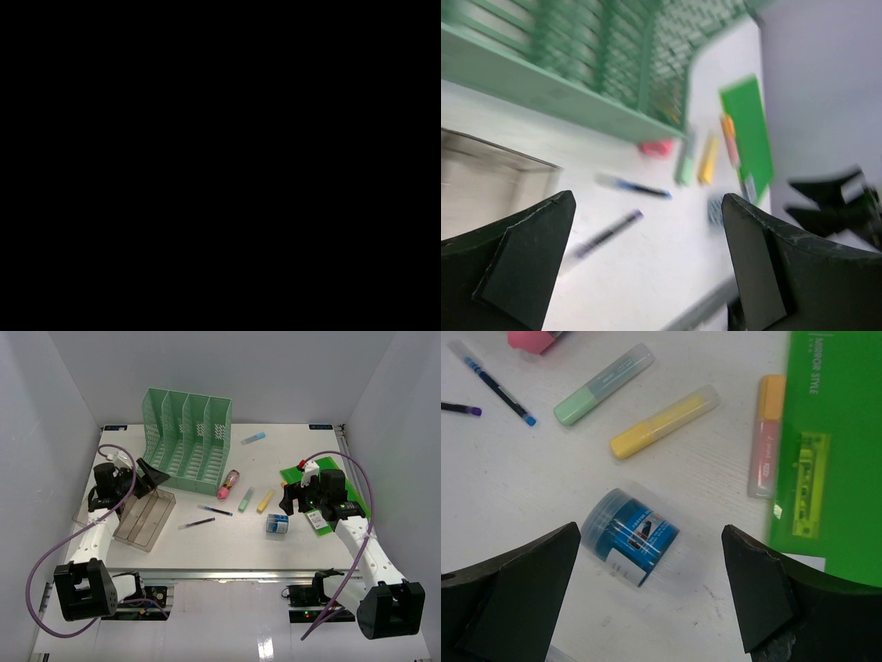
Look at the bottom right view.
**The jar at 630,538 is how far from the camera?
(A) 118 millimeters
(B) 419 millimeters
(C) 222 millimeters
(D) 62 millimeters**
C

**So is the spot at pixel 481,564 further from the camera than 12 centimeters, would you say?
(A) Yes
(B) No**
B

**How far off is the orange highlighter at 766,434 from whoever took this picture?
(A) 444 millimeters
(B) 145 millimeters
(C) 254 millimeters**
C

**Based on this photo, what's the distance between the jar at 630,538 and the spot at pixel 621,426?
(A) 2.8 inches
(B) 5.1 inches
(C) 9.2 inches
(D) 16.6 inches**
B

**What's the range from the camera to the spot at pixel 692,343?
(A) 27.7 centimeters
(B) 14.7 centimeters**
A

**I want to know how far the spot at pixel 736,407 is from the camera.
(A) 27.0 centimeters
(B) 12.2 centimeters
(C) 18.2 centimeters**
A

